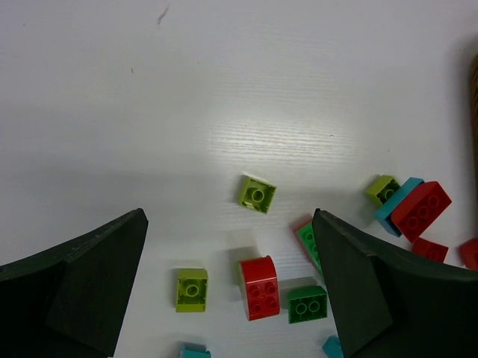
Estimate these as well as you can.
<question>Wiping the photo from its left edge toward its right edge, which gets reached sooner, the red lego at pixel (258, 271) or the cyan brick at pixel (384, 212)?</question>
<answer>the red lego</answer>
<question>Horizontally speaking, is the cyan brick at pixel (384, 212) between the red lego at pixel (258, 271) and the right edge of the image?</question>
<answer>yes</answer>
